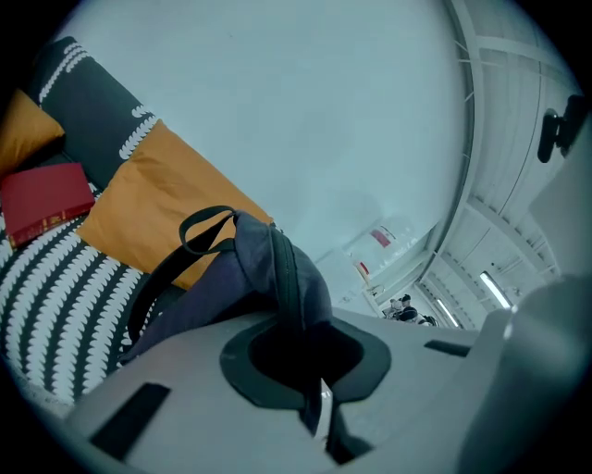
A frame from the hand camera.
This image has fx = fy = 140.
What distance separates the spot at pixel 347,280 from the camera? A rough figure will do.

33 in

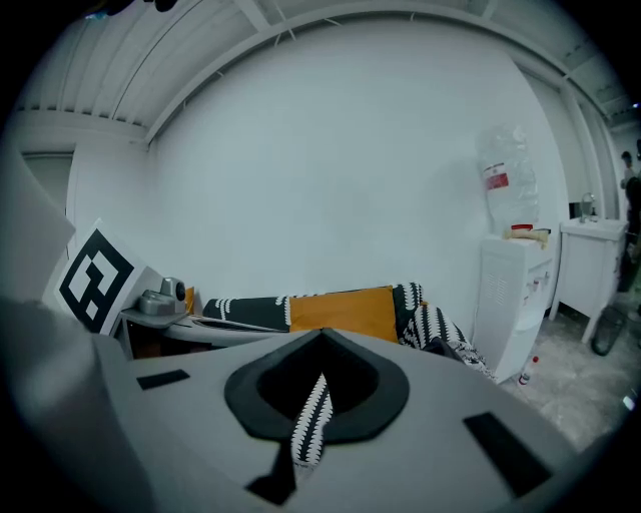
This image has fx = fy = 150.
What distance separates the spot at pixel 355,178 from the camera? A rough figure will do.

29 in

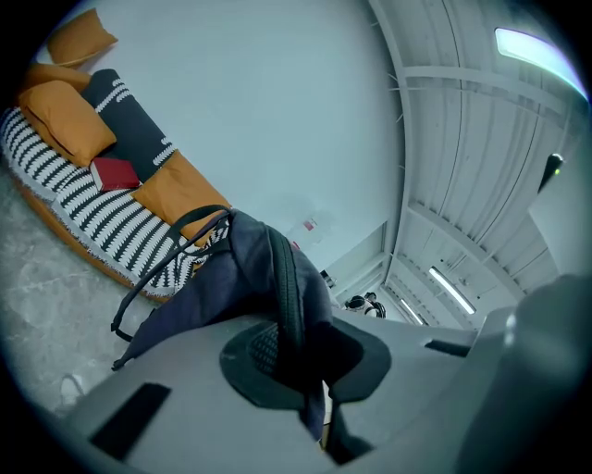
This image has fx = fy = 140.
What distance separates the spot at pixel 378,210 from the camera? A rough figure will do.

81 in

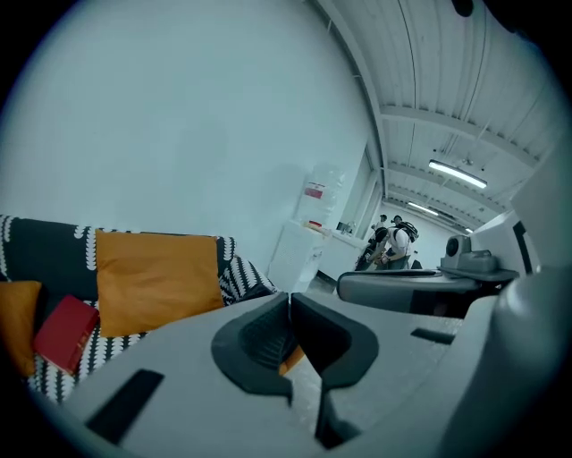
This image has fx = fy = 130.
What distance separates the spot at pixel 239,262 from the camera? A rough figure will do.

30 in

